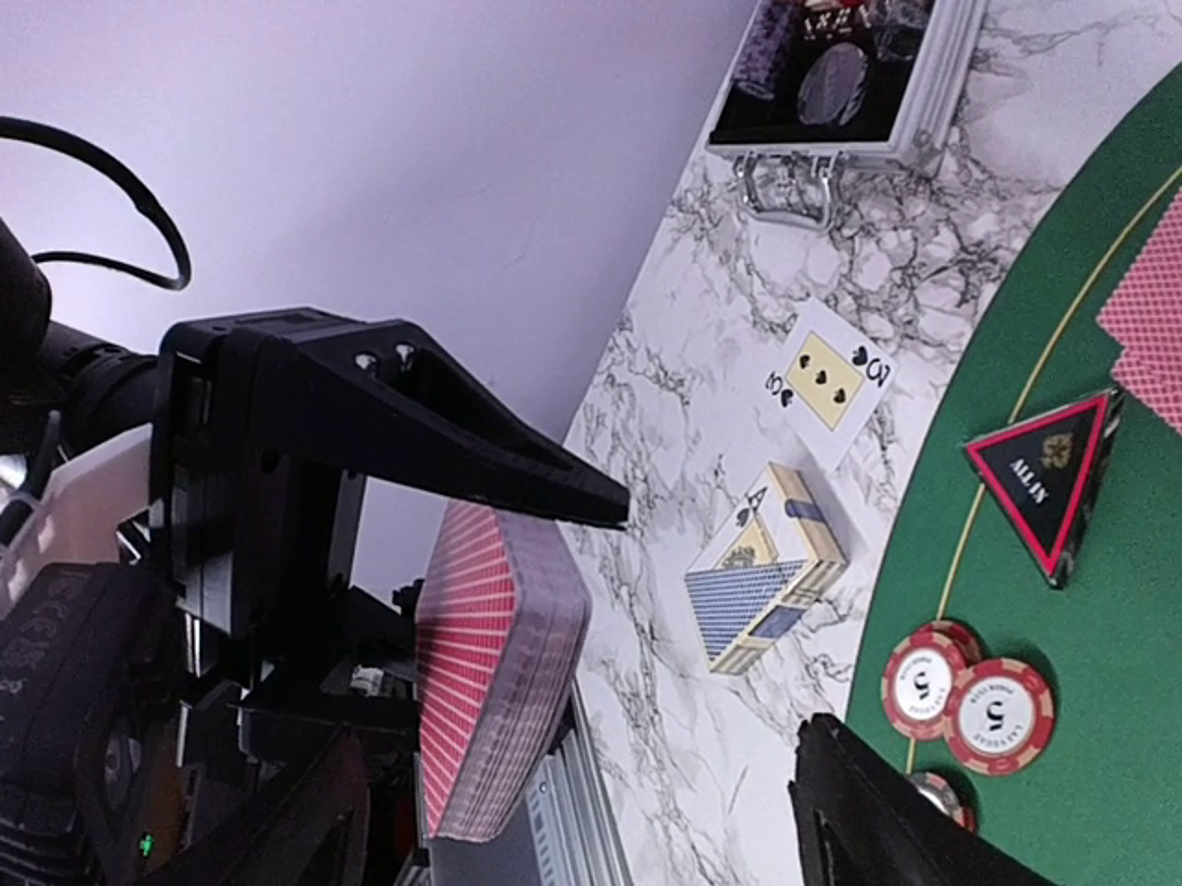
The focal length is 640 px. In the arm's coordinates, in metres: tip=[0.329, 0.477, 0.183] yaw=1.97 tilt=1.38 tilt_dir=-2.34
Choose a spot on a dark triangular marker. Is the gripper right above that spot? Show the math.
Dark triangular marker: pixel (1044, 462)
Spot straight below the gripper: (583, 761)
Error right in the image: about 0.038 m
Error up in the image: about 0.082 m
Image right, in the arm's axes = (cos(yaw), sin(yaw)) = (cos(1.97), sin(1.97)) = (-0.389, 0.921)
Image up, in the arm's axes = (-sin(yaw), cos(yaw)) = (-0.921, -0.389)
Move = error right * image right + error up * image up = 0.038 * (-0.389, 0.921) + 0.082 * (-0.921, -0.389) = (-0.090, 0.003) m
Target = tip + move = (0.329, 0.477) + (-0.090, 0.003) = (0.239, 0.480) m
Distance to move = sqrt((-0.090)^2 + 0.003^2) = 0.090 m
Lined up (within 0.02 m)? 0.090 >= 0.02, so no
